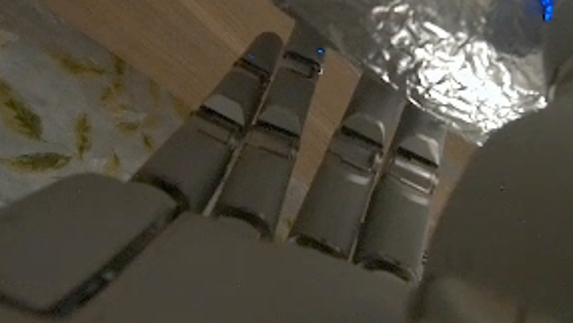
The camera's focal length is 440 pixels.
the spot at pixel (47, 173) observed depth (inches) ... 15.3
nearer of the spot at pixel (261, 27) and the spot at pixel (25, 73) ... spot at pixel (261, 27)
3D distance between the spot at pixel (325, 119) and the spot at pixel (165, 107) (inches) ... 7.0
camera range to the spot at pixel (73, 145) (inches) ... 16.0
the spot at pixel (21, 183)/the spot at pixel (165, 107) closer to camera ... spot at pixel (21, 183)
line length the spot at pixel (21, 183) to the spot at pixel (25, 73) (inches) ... 3.2
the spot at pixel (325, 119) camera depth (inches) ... 15.8
